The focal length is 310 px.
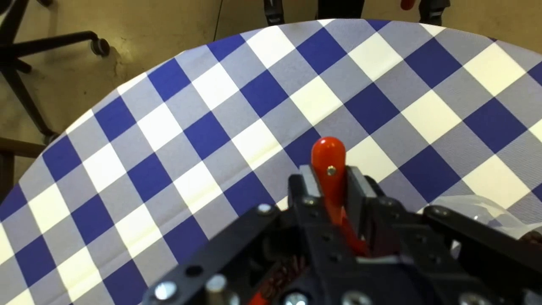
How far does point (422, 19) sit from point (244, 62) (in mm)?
251

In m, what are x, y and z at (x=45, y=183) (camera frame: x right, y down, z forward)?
(-0.266, 0.037, 0.369)

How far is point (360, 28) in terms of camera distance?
352 mm

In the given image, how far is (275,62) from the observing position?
35.9cm

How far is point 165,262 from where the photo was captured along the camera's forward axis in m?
0.33

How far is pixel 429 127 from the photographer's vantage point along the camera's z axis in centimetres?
32.0

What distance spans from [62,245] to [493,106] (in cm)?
48.5

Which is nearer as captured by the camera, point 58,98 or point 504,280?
point 504,280

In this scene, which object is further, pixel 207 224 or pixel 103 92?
pixel 103 92

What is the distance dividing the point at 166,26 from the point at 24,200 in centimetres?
105.4

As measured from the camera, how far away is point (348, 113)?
0.33 metres

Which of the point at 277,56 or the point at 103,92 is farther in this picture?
the point at 103,92

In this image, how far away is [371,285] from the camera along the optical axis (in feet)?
0.25

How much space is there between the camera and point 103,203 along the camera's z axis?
35.3 centimetres

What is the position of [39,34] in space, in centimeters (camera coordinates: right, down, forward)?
(-96.4, -49.5, 129.8)

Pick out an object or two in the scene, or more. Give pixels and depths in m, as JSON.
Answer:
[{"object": "jug", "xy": [478, 207], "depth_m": 0.288}, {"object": "spoon", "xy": [329, 165], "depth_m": 0.154}]

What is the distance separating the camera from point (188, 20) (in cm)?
124.3

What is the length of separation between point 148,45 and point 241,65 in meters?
1.05
